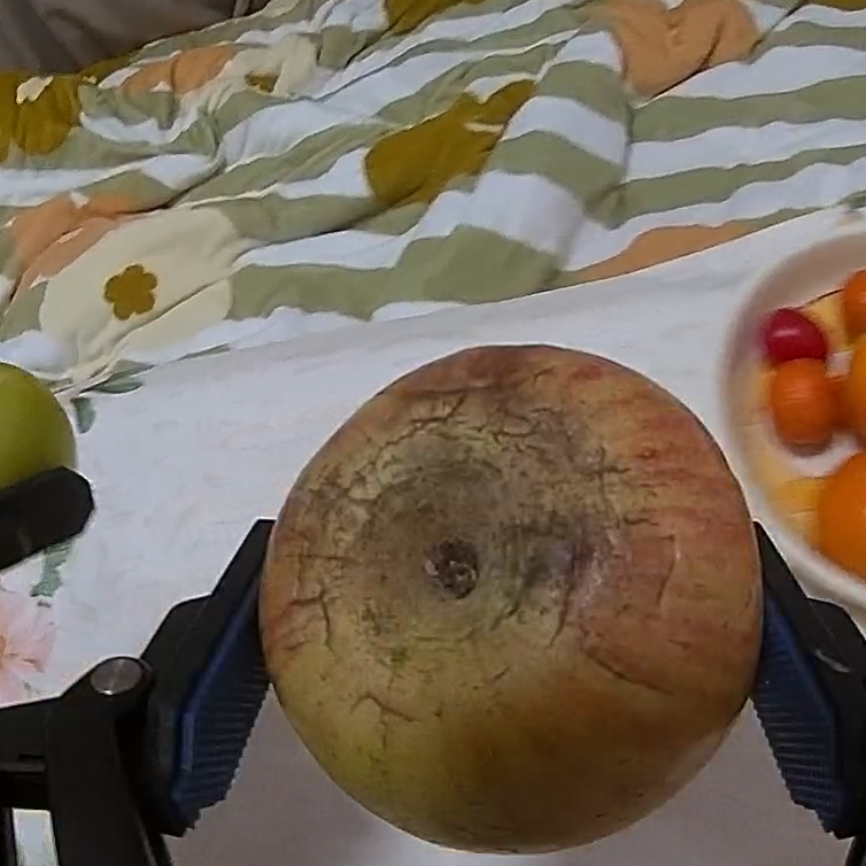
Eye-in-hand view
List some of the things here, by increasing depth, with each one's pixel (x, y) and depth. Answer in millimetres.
orange fruit: [803, 402]; 272 mm
small red fruit: [788, 334]; 298 mm

